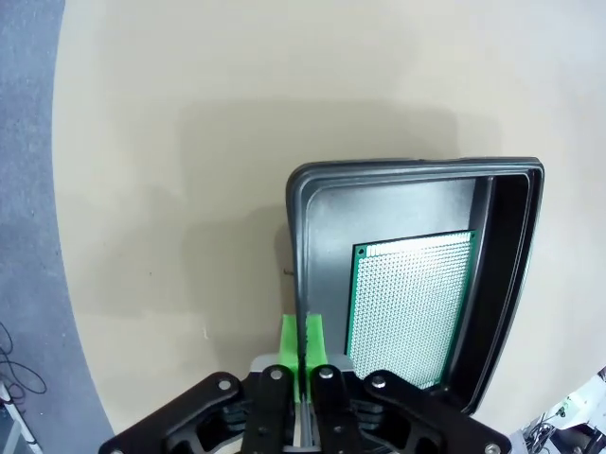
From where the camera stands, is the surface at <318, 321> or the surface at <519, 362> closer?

The surface at <318, 321>, I think.

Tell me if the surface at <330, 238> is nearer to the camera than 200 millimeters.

Yes

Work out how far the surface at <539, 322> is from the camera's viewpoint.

It's 261 millimeters away.

